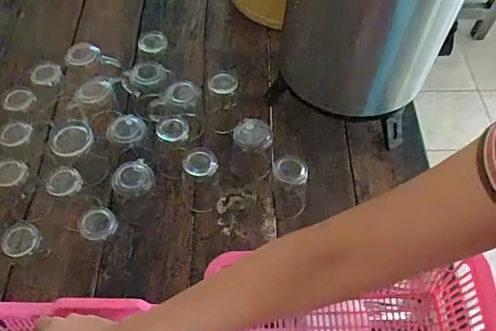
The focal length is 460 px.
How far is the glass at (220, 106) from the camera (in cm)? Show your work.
Edges: (222, 71), (222, 134)
Real size ≈ 11.0 cm
Apparent size = 134 − 71 = 63 px
Depth = focal length × real size / apparent size = 460 × 11.0 / 63 = 80.3 cm
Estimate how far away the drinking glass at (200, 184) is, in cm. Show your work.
Edges: (200, 147), (200, 213)
Real size ≈ 10.4 cm
Apparent size = 213 − 147 = 66 px
Depth = focal length × real size / apparent size = 460 × 10.4 / 66 = 72.5 cm
